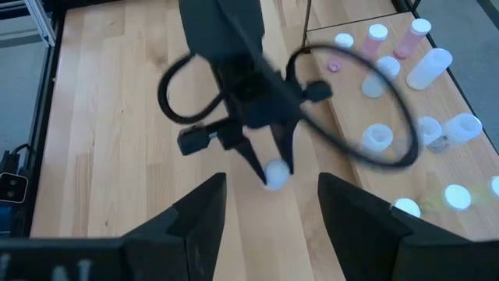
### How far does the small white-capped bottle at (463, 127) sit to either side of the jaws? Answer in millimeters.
Right: 254mm

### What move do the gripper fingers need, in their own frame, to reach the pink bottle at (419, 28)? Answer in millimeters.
Right: 241mm, up: 77mm, forward: 304mm

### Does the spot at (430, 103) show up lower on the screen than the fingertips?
No

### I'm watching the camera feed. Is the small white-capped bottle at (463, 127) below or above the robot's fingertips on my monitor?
Above

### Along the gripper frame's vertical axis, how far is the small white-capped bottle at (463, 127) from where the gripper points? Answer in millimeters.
Down: 41mm

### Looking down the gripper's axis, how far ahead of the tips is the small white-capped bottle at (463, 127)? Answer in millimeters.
196mm

